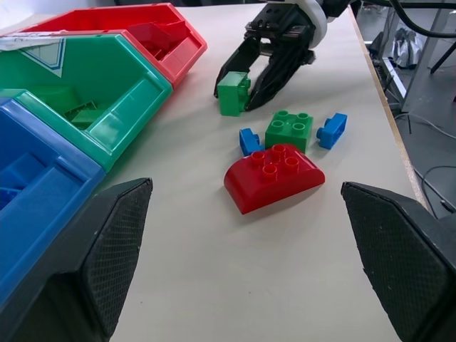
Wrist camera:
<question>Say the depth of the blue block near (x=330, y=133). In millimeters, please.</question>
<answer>229 millimetres</answer>
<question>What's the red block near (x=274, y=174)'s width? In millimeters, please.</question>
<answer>36 millimetres</answer>
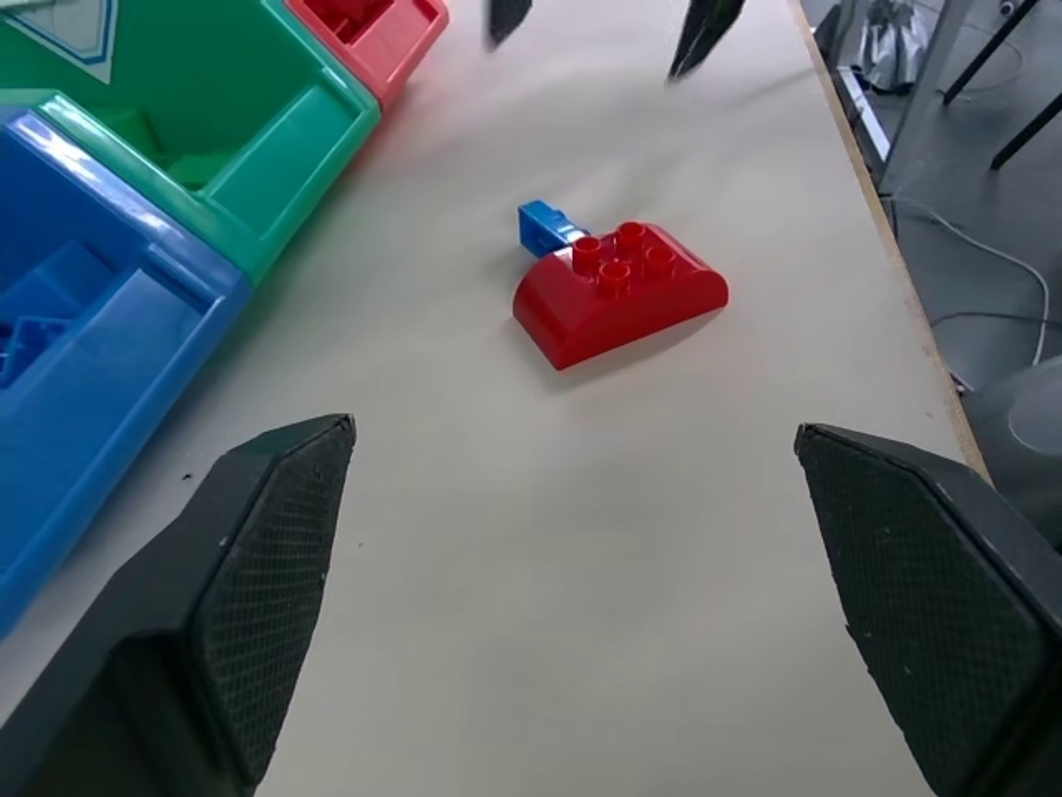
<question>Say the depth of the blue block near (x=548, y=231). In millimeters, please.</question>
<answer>232 millimetres</answer>
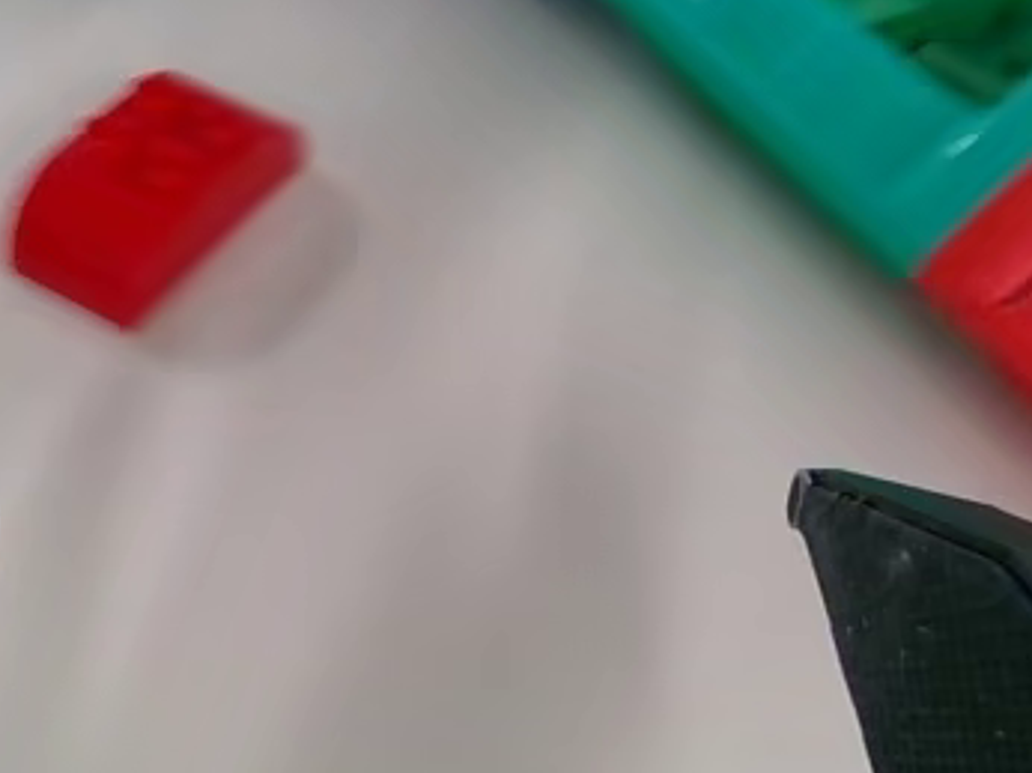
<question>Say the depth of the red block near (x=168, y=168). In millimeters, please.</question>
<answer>229 millimetres</answer>
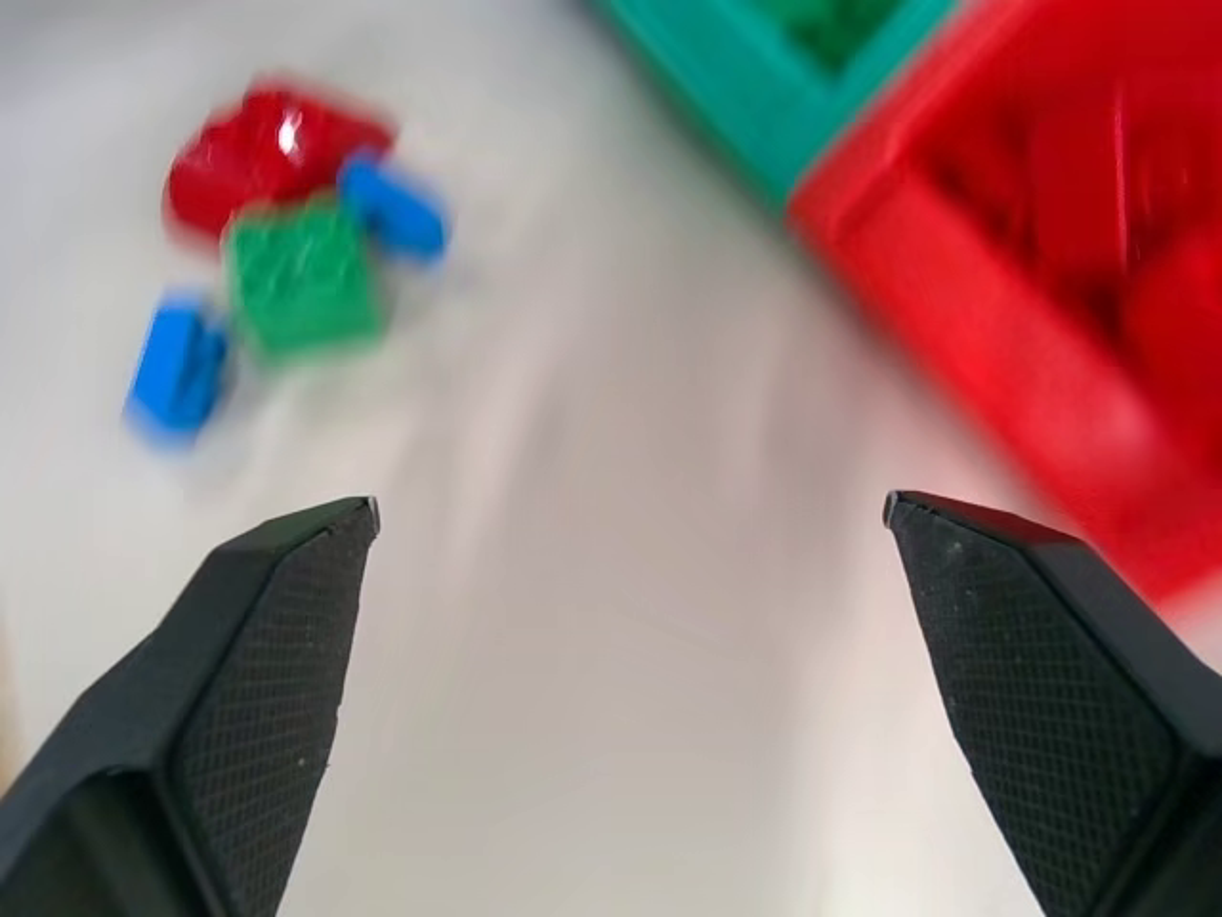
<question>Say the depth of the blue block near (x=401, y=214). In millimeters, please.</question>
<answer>194 millimetres</answer>
